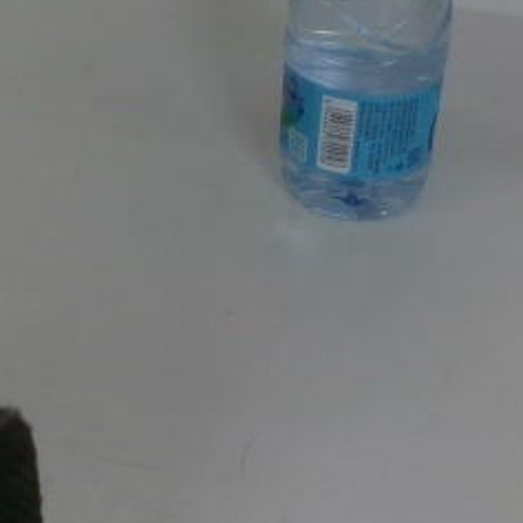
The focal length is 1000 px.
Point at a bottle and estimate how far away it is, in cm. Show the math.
Pixel: (371, 7)
Edge pixels: (289, 4), (451, 22)
Span in pixels = √((451 − 289)² + (22 − 4)²) = 163 px
Physical span ≈ 6.4 cm
Distance = focal length × physical span ÷ span in pixels = 1000 × 6.4 ÷ 163 = 39.3 cm
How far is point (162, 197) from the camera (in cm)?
43.4
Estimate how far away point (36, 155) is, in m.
0.455
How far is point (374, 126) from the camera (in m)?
0.397
